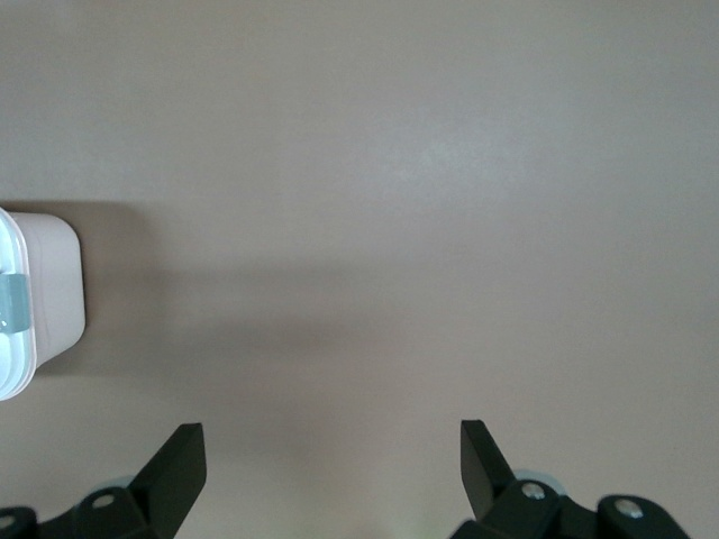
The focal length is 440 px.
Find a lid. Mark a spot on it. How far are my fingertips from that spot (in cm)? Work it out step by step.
Where the fingertips would meet: pixel (333, 429), depth ~ 16.4 cm
Lid: pixel (18, 354), depth ~ 48.7 cm
Forward = object depth - fingertip depth = 48.7 - 16.4 = 32.3 cm
Right of the fingertips ~ -37.8 cm
Down from the fingertips ~ 3.4 cm
Total distance = sqrt(forward**2 + right**2 + down**2) = sqrt(32.3**2 + (-37.8)**2 + 3.4**2) = 49.8 cm
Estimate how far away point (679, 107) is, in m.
0.561
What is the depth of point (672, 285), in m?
0.598
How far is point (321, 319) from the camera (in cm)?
62.4
